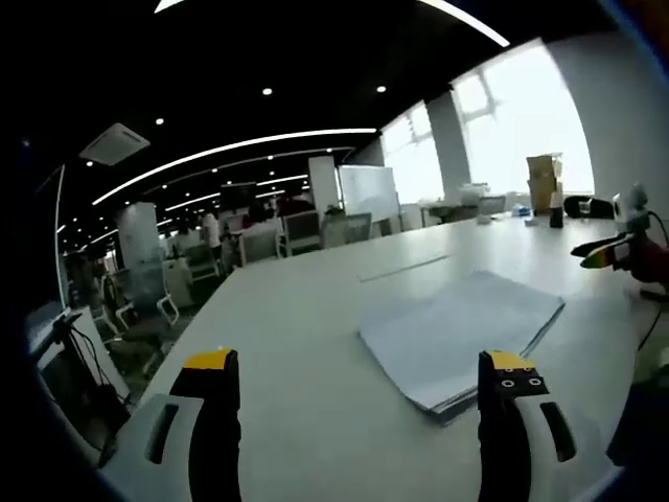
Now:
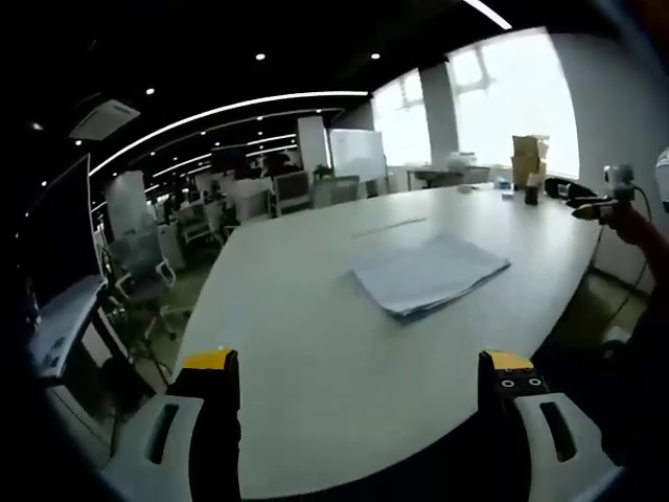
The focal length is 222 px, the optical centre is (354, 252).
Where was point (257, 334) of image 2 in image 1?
hidden
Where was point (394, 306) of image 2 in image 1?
[421, 392]
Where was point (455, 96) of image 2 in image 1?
[462, 125]
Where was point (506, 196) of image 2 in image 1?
[528, 222]
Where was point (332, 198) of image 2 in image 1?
[344, 237]
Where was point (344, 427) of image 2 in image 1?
out of view
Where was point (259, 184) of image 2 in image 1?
[268, 223]
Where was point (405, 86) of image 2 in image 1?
[412, 120]
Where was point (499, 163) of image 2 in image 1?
[513, 190]
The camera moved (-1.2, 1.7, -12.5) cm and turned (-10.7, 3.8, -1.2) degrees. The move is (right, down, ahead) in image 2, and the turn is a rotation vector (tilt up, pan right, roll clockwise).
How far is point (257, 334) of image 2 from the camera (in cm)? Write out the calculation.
In image 1: hidden, so can't triangulate
Depth by eye ≈ 30.2 cm
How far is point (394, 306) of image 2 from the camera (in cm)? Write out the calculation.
In image 1: (421, 392)
Lens distortion: too large to triangulate
Depth by eye ≈ 32.2 cm
